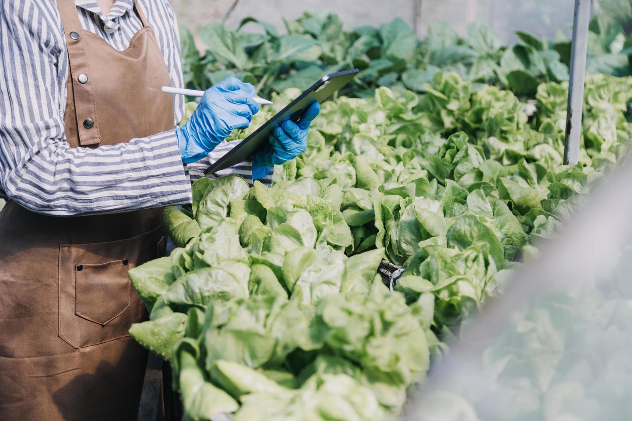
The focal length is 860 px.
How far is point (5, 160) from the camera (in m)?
1.130
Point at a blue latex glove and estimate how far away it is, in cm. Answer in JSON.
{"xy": [216, 118], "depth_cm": 115.8}
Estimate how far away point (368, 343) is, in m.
0.840
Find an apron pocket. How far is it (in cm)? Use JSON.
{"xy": [101, 288], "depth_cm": 124.5}
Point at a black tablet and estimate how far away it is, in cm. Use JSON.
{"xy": [280, 117], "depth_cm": 115.4}
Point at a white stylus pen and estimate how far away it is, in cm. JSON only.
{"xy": [201, 93], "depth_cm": 120.8}
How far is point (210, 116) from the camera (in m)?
1.159
